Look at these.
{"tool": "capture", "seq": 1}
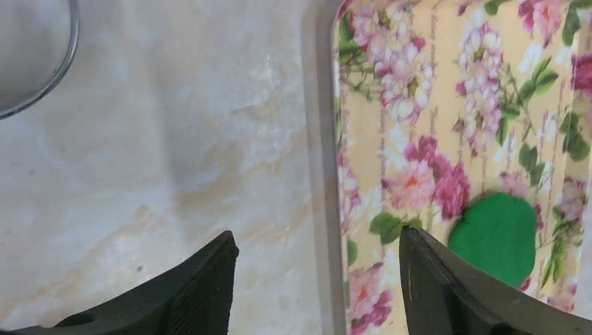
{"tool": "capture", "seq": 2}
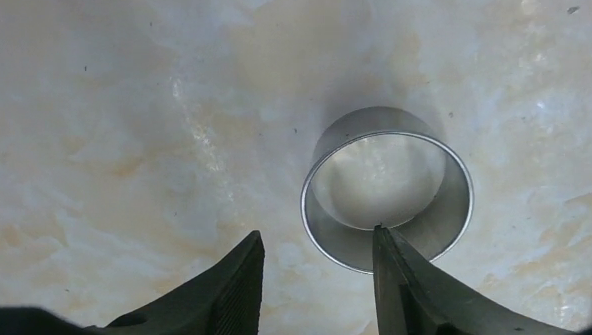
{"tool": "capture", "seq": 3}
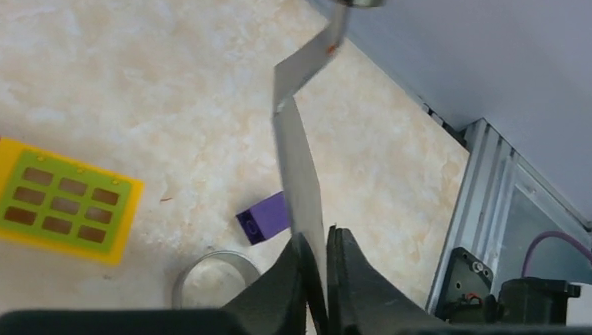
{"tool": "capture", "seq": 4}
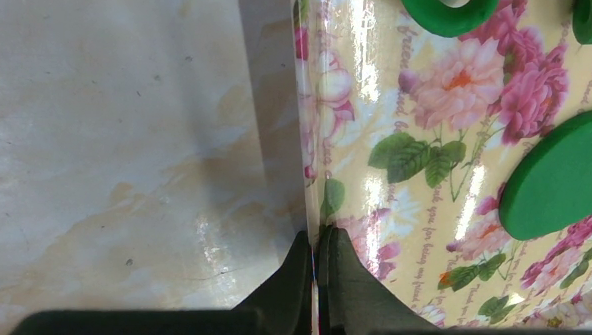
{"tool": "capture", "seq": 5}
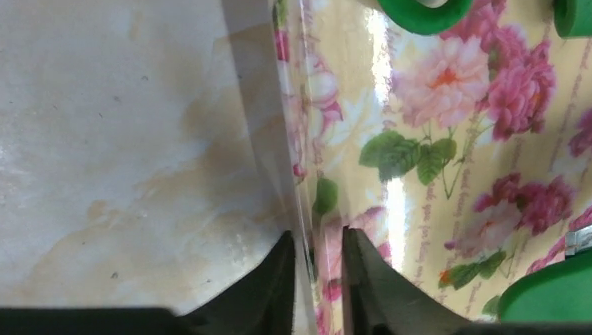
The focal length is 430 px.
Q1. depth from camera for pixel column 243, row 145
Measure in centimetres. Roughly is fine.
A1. 13

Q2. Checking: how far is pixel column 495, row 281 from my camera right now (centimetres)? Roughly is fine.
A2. 21

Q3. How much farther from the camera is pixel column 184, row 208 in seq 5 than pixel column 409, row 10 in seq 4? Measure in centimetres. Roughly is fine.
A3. 3

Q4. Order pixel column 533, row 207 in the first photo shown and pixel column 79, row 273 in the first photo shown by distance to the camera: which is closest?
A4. pixel column 79, row 273 in the first photo shown

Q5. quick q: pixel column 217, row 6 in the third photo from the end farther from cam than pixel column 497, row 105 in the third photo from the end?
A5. no

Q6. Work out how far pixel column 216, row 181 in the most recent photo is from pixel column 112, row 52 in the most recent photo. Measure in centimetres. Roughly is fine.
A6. 4

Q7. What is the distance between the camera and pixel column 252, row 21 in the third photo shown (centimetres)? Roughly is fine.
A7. 48

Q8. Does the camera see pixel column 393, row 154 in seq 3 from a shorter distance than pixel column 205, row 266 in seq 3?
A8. no

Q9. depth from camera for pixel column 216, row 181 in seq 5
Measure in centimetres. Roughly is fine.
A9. 13

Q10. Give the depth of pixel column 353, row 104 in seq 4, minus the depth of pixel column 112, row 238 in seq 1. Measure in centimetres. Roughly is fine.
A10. -6

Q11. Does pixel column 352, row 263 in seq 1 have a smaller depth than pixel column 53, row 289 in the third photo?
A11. yes

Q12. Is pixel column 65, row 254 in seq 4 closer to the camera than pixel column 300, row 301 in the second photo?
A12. yes

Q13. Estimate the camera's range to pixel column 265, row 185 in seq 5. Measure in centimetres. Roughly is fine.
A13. 14

